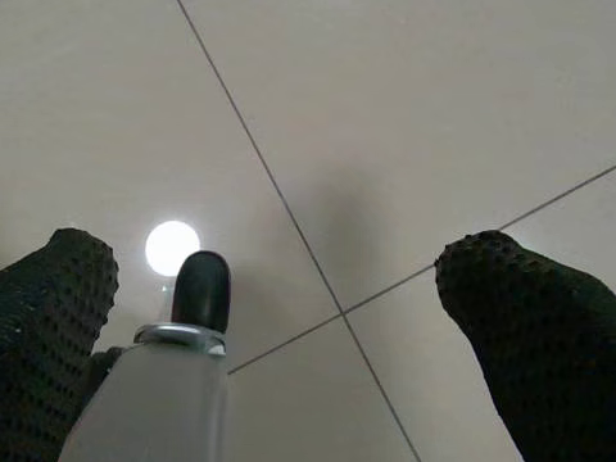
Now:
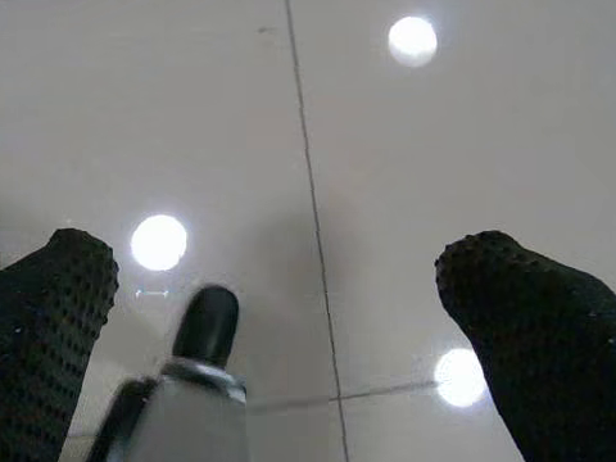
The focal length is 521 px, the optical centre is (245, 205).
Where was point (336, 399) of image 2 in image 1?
[340, 315]
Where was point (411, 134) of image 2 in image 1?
[321, 35]
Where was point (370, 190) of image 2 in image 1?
[301, 104]
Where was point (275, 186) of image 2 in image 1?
[208, 134]
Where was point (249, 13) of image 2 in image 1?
out of view
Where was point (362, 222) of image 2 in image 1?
[305, 137]
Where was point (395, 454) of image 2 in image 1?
[417, 347]
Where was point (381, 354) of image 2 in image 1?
[369, 256]
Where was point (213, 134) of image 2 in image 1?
[132, 105]
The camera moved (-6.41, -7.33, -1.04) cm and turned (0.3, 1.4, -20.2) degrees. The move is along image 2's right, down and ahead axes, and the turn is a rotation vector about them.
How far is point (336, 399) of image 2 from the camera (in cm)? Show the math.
In image 1: (340, 315)
Lens distortion: small
Without the rotation = (340, 315) rotated by (-0.3, -1.4, 20.2) degrees = (283, 341)
Parallax in y = 341 − 399 = -58 px
Pixels from centre = 341 − 205 = 136 px
Depth = (focal length × move down − pixels from centre × move ahead) / parallax = (521 × (-7.33) − 136 × (-1.04)) / (-58) = (-3818.93 − (-141.44)) / (-58) = -3677.49 / (-58) = 63.4 cm
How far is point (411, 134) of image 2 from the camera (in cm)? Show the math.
In image 1: (321, 35)
Lens distortion: small
Without the rotation = (321, 35) rotated by (-0.3, -1.4, 20.2) degrees = (361, 73)
Parallax in y = 73 − 134 = -61 px
Pixels from centre = 73 − 205 = -132 px
Depth = (focal length × move down − pixels from centre × move ahead) / parallax = (521 × (-7.33) − (-132) × (-1.04)) / (-61) = (-3818.93 − 137.28) / (-61) = -3956.21 / (-61) = 64.9 cm
